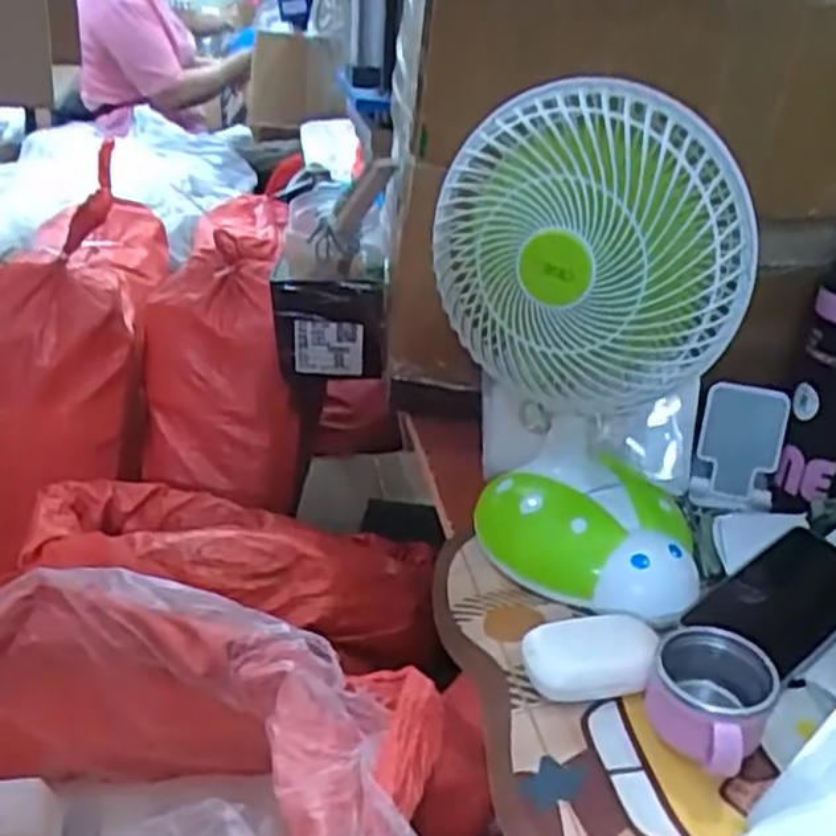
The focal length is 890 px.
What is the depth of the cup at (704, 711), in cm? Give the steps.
Opposite edges: (737, 634), (687, 758)
Actual size ≈ 7.9 cm
Size in pixels = √((737 − 687)² + (758 − 634)²) = 134 px
Distance from the camera = focal length × actual size / size in pixels = 890 × 7.9 / 134 = 52.5 cm
